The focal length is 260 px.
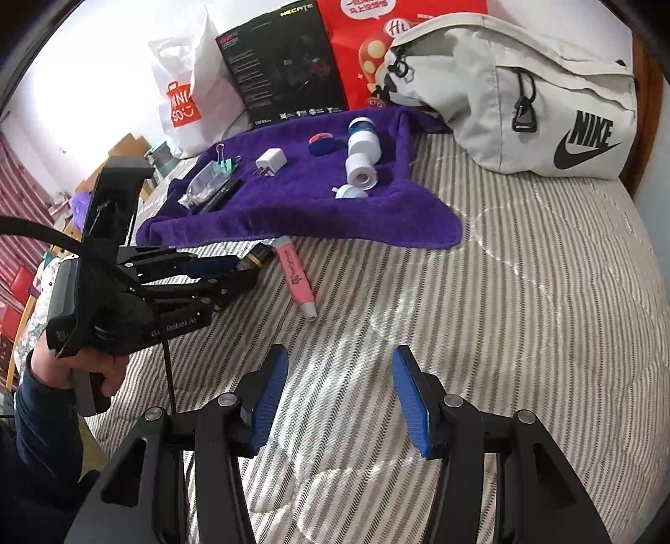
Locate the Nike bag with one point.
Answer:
[523,96]

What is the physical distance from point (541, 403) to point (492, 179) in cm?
22.3

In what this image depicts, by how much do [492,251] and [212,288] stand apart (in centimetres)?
22.0

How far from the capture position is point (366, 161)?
0.232m

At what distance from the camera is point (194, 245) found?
271 millimetres

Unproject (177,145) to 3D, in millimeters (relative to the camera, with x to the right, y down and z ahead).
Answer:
(-374, -318, 439)

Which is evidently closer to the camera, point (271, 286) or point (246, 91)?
point (271, 286)

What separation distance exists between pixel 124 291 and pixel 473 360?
22.7 centimetres

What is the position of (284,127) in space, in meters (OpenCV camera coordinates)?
(-0.086, -0.241, 0.335)

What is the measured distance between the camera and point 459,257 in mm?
187

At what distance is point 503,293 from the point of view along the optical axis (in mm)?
163

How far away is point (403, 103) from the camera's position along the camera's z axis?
12.00 inches

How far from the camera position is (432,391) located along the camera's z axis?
83 millimetres

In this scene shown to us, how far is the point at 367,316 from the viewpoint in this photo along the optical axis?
180 mm

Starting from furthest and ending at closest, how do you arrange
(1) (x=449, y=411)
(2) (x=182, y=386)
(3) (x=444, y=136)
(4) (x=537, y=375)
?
(3) (x=444, y=136) → (2) (x=182, y=386) → (4) (x=537, y=375) → (1) (x=449, y=411)

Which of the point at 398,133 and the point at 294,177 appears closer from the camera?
the point at 398,133

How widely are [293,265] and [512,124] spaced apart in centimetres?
24.6

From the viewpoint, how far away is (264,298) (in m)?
0.210
